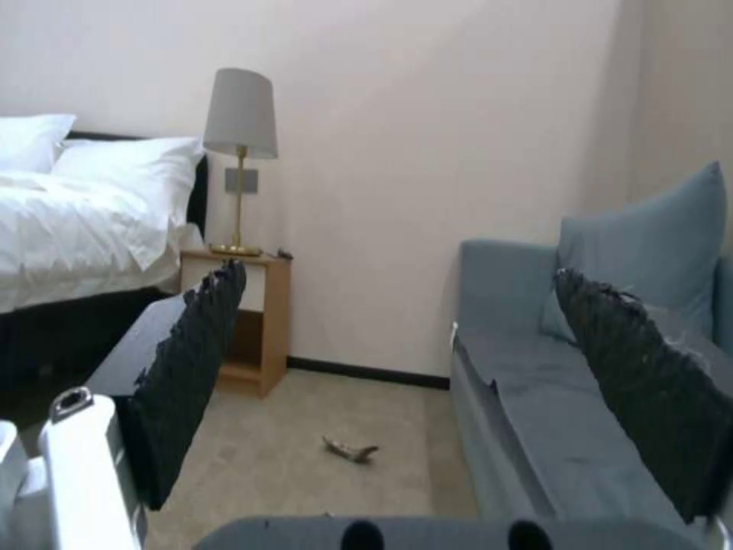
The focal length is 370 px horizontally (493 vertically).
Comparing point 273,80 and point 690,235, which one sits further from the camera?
point 273,80

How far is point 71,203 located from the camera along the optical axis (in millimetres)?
1112

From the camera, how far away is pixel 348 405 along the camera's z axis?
5.176ft

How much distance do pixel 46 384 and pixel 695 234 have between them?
220.8cm

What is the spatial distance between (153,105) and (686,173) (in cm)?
243.3

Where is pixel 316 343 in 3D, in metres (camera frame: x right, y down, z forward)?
(-0.259, 0.263, 1.900)

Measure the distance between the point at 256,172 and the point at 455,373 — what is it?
4.096ft

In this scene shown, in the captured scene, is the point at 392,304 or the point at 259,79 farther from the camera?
the point at 392,304

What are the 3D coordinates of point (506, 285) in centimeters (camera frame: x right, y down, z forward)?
(62.1, 3.6, 165.8)

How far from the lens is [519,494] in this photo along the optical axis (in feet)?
1.959

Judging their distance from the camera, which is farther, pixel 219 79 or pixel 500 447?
pixel 219 79

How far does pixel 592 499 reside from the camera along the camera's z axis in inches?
18.64

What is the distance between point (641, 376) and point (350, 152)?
1.855 meters

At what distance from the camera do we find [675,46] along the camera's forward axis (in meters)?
1.468

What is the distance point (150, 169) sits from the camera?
1694 millimetres

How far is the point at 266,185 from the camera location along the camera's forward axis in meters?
1.927

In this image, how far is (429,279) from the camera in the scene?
6.062 ft

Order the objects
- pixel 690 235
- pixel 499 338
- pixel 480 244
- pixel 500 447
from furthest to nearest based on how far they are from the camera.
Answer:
pixel 480 244
pixel 499 338
pixel 690 235
pixel 500 447

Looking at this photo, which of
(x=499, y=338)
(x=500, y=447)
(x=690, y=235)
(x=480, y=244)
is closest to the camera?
(x=500, y=447)

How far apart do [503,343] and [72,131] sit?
7.626 feet

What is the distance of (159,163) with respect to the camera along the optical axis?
1.728 meters

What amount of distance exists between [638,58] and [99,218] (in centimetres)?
225.2

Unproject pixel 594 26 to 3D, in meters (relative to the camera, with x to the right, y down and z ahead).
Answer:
(1.051, -0.861, 1.712)
